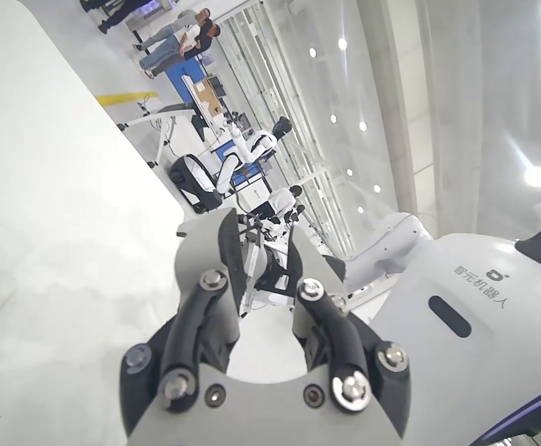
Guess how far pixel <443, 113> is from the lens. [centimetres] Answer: ~341.1 centimetres
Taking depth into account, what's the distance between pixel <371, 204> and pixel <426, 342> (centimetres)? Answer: ~583.9 centimetres
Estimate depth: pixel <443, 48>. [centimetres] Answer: ~284.3 centimetres
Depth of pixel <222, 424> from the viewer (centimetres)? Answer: ~5.5 centimetres
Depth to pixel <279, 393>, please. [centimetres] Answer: ~6.0 centimetres
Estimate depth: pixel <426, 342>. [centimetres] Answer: ~33.4 centimetres
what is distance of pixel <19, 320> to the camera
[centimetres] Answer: ~19.1 centimetres
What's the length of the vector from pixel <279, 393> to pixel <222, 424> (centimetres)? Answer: ~1.6 centimetres
